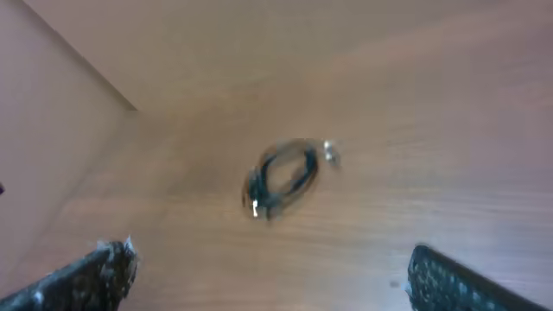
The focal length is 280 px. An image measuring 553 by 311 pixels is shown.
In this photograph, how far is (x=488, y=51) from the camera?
1.462ft

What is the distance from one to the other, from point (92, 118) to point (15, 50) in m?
0.269

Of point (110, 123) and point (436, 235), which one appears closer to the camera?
point (436, 235)

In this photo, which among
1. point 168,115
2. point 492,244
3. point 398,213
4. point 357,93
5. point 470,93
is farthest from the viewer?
point 168,115

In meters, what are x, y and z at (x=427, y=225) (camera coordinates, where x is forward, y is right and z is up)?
(0.338, 0.186, -0.086)

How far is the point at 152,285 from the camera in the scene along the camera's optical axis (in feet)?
1.625

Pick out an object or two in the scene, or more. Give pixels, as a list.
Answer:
- cables [281, 180]

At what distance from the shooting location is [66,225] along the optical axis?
2.574 ft

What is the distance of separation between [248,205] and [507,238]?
0.357 meters

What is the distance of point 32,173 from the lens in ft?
2.688

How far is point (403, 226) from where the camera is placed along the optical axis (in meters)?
0.351

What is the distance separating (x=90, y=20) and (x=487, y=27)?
94.1cm

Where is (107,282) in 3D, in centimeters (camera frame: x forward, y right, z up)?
(8.2, -4.9, -3.8)

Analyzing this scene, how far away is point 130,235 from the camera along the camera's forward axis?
2.014 ft

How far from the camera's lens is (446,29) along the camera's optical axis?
52.2cm

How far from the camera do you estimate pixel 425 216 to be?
1.132ft

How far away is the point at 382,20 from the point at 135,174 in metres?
0.716

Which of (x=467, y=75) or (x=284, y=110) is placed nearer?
(x=467, y=75)
